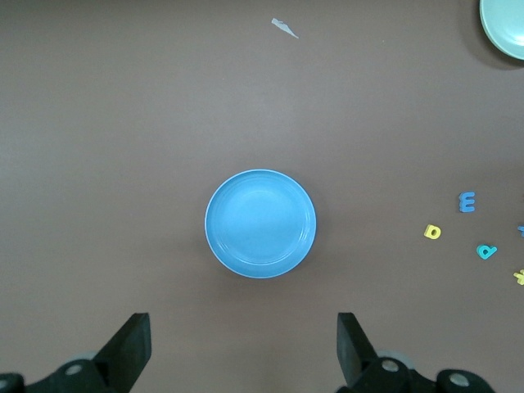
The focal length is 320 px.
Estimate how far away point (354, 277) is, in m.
0.601
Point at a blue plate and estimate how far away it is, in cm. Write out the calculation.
Pixel: (260, 220)
Opposite edges: (205, 223), (315, 223)
Apparent size = 315 - 205 = 110 px
Physical size: about 19.6 cm
Depth = focal length * physical size / apparent size = 320 * 19.6 / 110 = 57.0 cm
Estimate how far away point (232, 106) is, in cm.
56.3
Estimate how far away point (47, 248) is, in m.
0.593
